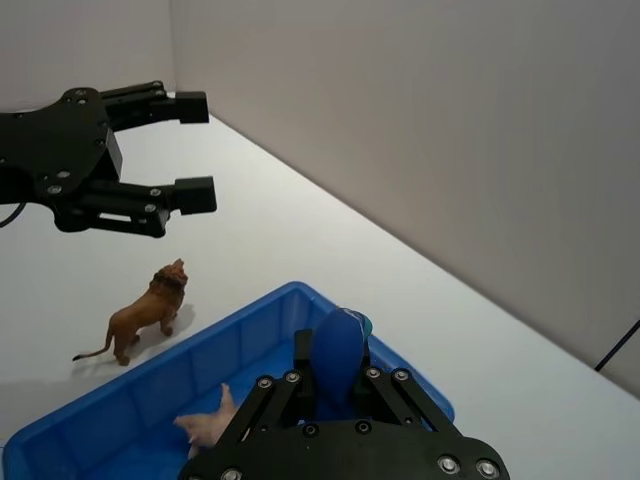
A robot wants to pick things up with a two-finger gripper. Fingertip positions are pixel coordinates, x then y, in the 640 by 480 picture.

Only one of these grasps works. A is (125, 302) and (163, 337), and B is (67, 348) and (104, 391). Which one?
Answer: A

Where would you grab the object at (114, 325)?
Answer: [[98, 318], [198, 299]]

